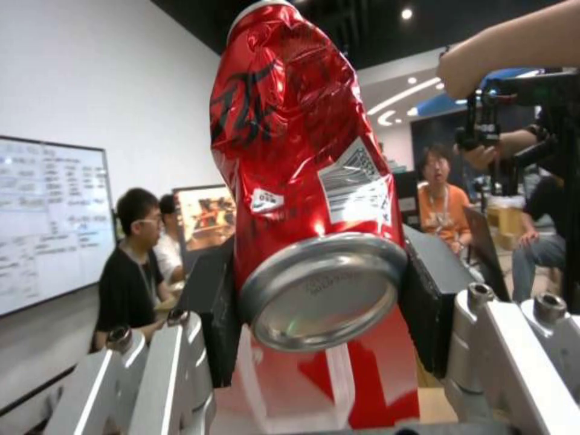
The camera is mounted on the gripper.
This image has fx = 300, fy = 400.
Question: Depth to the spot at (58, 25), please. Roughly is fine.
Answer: Maybe 238 cm.

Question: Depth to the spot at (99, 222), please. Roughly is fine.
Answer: Maybe 256 cm.

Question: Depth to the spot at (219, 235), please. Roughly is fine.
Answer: Maybe 160 cm.

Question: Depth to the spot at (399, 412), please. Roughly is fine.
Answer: Maybe 37 cm.

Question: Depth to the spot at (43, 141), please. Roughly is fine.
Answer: Maybe 218 cm.

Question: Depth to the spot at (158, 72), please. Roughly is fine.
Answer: Maybe 341 cm.

